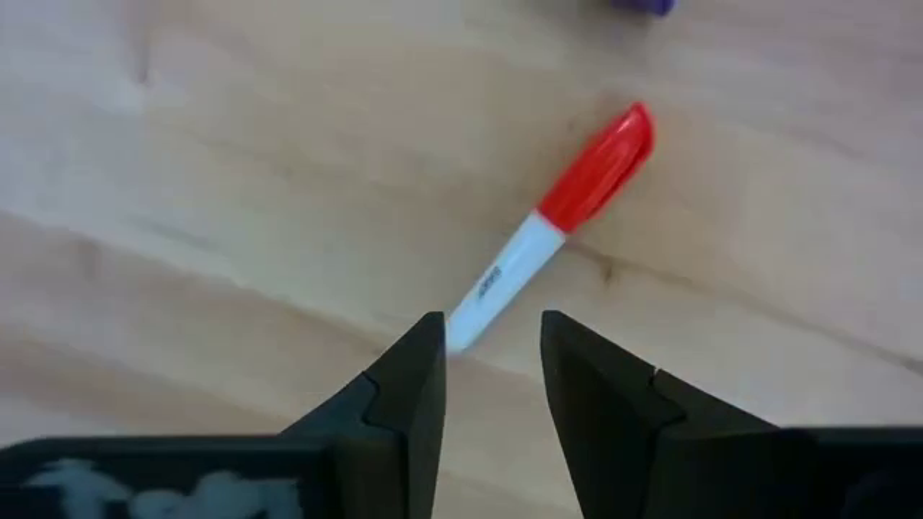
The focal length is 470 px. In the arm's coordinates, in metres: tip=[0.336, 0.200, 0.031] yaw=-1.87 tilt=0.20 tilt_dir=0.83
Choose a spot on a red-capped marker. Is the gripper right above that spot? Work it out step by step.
Red-capped marker: pixel (554, 221)
Going straight down, the gripper lands at: (512, 299)
Error right in the image ~ 0.011 m
Error up in the image ~ 0.023 m
Image right, in the arm's axes = (cos(yaw), sin(yaw)) = (cos(-1.87), sin(-1.87)) = (-0.295, -0.956)
Image up, in the arm's axes = (-sin(yaw), cos(yaw)) = (0.956, -0.295)
Move = error right * image right + error up * image up = 0.011 * (-0.295, -0.956) + 0.023 * (0.956, -0.295) = (0.019, -0.017) m
Goal = tip + move = (0.336, 0.200) + (0.019, -0.017) = (0.355, 0.183) m
Length of the move = sqrt(0.019**2 + (-0.017)**2) = 0.025 m
Lined up (within 0.02 m)? 0.025 >= 0.02, so no
